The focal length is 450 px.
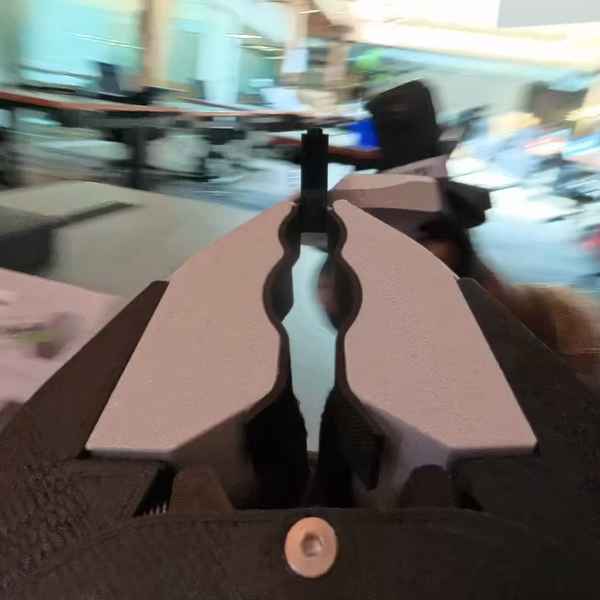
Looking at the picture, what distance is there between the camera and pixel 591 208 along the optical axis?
13.328 ft

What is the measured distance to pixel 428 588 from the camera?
0.165 feet

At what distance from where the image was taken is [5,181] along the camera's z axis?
231.0 cm

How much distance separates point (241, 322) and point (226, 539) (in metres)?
0.039

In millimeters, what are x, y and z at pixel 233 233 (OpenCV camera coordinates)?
(-16, -18, 109)

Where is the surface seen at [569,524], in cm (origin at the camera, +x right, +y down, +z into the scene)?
(3.3, 2.6, 5.8)

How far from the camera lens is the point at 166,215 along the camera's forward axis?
69.0cm

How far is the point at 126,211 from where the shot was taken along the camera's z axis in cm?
68.1

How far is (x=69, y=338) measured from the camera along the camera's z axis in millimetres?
242

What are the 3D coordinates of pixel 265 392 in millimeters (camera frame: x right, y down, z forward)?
(-5, 13, 74)

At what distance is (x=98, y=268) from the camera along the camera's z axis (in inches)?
18.57

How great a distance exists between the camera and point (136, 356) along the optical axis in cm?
8.1

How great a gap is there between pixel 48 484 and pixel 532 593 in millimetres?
59

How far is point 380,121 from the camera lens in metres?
0.266
